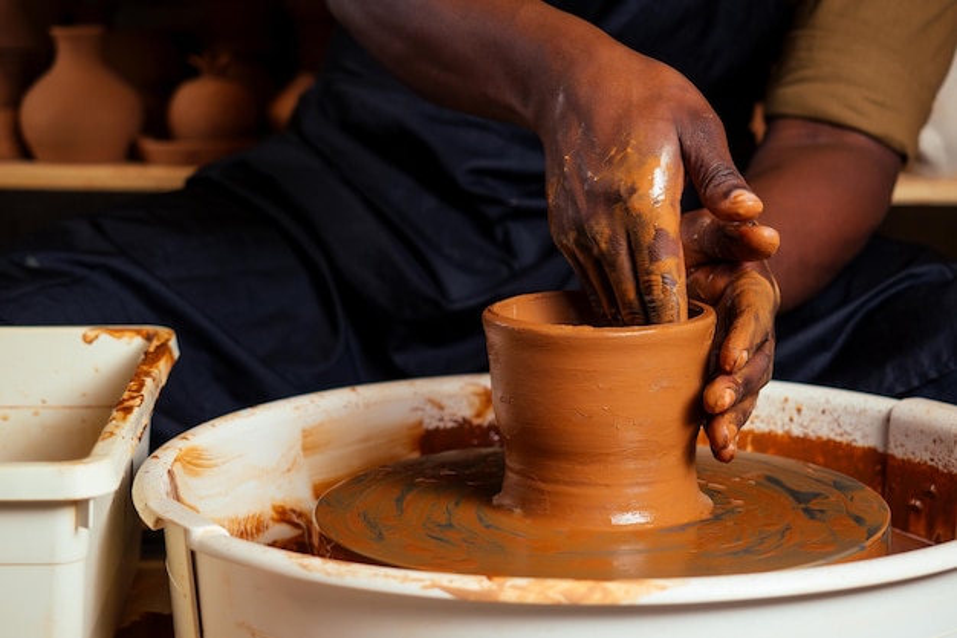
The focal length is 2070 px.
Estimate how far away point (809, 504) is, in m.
1.084
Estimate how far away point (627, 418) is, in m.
1.034
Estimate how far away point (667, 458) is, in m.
1.052
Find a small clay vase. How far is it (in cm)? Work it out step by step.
Position in the image: (596, 412)
Edges: (514, 299), (679, 522)
Span in pixels = sqrt((679 - 514)**2 + (522 - 299)**2) = 277 px
True span ~ 14.0 cm
Depth = focal length * true span / span in pixels = 2070 * 14.0 / 277 = 104.6 cm
